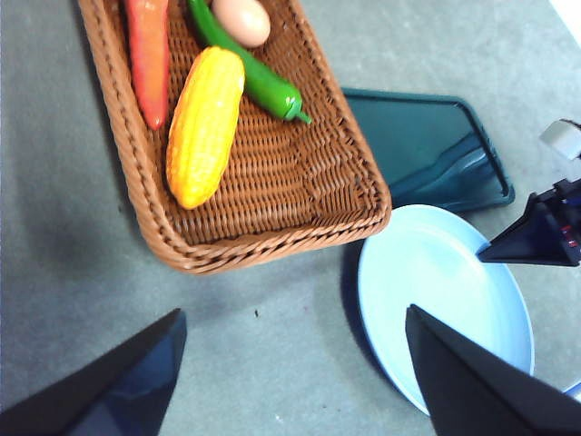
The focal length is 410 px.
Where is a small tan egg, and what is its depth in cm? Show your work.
Location: (241, 21)
Edge pixels: (222, 24), (270, 24)
Size in the image = 270 - 222 = 48 px
Physical size ≈ 4.6 cm
Distance = focal length * physical size / size in the image = 410 * 4.6 / 48 = 39.3 cm
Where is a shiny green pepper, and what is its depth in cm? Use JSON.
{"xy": [253, 74], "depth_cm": 36.9}
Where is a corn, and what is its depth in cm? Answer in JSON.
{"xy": [206, 124], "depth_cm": 30.1}
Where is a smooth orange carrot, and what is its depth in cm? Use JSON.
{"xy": [148, 55], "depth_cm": 31.6}
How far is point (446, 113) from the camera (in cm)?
54.7
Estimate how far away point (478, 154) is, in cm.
53.9
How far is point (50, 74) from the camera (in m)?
0.324
